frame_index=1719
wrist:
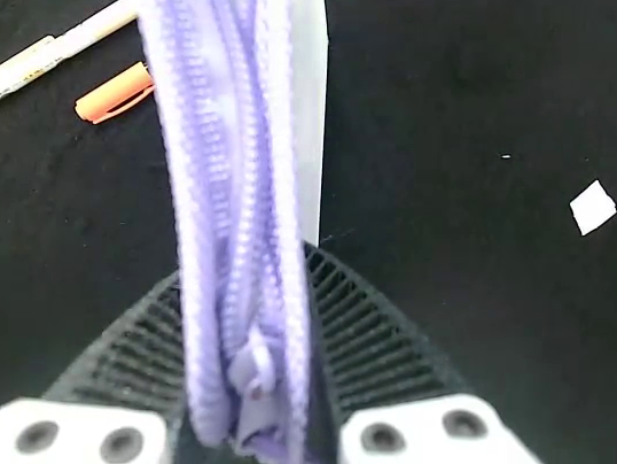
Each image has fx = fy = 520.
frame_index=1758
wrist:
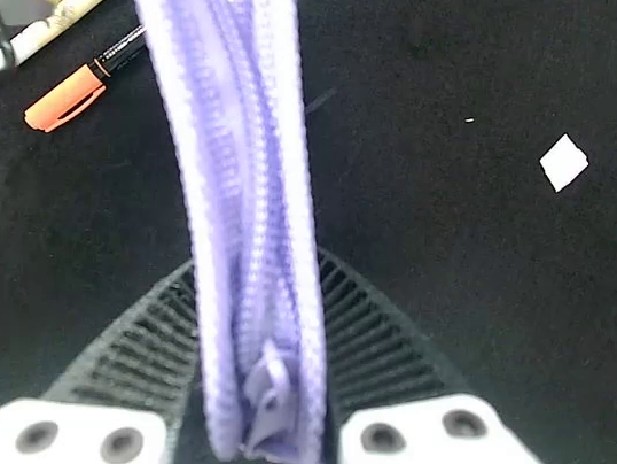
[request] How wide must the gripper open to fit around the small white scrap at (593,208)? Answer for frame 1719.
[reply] 23 mm.
